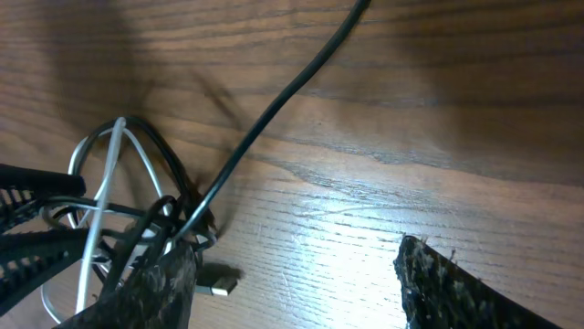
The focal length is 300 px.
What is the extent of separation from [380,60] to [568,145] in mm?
78

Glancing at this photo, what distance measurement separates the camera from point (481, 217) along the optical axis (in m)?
0.127

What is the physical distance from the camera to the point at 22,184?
0.175 metres

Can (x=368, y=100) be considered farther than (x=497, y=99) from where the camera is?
Yes

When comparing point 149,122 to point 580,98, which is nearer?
point 580,98

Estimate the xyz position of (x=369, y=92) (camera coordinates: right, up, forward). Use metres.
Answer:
(0.037, 0.032, 0.136)

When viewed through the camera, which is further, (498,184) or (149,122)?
(149,122)

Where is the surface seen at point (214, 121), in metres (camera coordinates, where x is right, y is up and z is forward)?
(-0.045, 0.025, 0.177)

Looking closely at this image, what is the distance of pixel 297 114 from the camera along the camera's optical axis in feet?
0.503

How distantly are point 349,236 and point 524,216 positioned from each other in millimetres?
76

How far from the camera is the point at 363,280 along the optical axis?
0.158m

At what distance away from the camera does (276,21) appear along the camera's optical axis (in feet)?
0.484

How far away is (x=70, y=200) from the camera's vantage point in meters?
0.196

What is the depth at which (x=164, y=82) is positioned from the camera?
0.188m

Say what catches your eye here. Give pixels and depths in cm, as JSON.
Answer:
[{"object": "metal plug", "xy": [217, 283], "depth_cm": 19.2}]

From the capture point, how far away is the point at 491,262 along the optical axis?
0.129m

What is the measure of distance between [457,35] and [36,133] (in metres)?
0.334

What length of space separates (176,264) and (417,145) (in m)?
0.108
